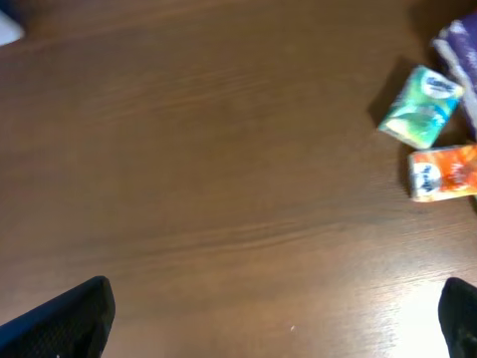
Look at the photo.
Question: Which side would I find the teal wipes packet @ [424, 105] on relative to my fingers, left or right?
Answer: right

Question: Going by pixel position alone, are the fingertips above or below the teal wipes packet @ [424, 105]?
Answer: below

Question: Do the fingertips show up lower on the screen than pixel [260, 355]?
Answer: no

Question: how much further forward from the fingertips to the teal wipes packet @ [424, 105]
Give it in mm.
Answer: roughly 261 mm

